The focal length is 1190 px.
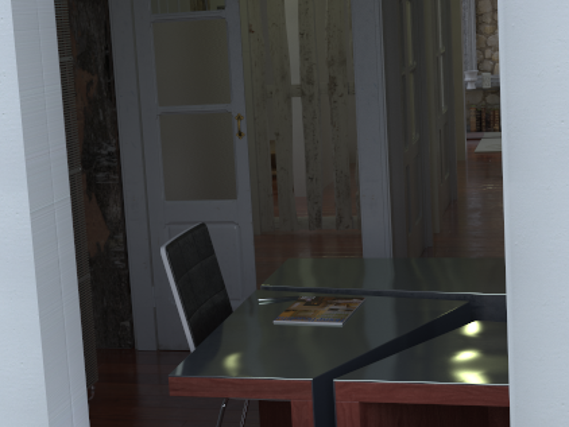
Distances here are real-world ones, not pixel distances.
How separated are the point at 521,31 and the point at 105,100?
3557 millimetres

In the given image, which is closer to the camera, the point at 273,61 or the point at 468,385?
the point at 468,385

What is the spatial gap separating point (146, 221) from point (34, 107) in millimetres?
3244

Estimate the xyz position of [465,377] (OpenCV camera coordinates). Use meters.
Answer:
(0.46, 0.42, 3.08)

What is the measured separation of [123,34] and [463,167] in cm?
618

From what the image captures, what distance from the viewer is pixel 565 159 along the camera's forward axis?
2363 millimetres

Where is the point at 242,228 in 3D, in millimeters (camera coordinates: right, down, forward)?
(-200, 69, 5582)

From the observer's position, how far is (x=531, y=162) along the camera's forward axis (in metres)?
2.38

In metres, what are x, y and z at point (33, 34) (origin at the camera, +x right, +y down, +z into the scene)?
(-0.52, -0.37, 2.44)

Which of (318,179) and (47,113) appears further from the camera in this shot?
(318,179)

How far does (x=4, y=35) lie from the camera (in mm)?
2586

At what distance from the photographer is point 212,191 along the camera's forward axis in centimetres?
560

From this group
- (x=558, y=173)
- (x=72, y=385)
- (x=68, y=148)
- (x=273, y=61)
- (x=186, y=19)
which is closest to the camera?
(x=558, y=173)

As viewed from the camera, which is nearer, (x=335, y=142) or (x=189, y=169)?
(x=189, y=169)

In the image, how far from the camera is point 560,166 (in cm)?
237

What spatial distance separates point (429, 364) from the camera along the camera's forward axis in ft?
10.5

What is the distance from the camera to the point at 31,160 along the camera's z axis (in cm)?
243

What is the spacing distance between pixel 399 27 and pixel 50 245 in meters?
4.29

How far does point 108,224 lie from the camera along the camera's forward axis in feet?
18.9

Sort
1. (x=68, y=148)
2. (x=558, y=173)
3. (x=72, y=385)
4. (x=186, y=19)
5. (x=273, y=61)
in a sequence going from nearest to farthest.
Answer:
(x=558, y=173), (x=72, y=385), (x=68, y=148), (x=186, y=19), (x=273, y=61)

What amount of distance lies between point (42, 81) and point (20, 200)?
0.31 meters

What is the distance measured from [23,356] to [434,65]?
582 centimetres

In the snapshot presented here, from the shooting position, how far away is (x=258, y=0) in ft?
27.1
